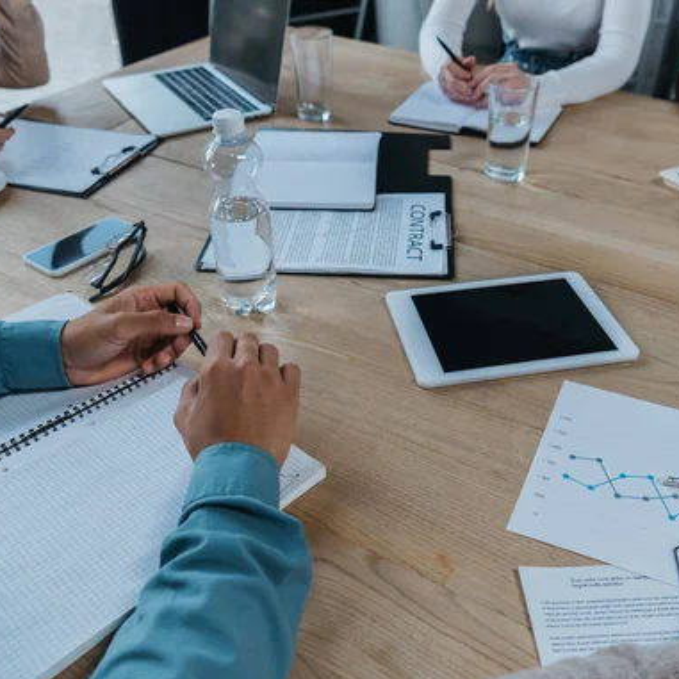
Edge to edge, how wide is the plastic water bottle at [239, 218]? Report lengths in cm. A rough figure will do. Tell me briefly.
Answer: Around 6 cm across.
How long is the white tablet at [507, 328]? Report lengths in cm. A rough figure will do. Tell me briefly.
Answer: Best guess, 22 cm.
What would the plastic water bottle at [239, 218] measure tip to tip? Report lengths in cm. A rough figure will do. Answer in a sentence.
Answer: I'd put the plastic water bottle at [239, 218] at 21 cm.
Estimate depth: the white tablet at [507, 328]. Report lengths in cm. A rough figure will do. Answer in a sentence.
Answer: Its depth is about 90 cm.
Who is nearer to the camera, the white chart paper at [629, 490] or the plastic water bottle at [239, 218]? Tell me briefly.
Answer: the white chart paper
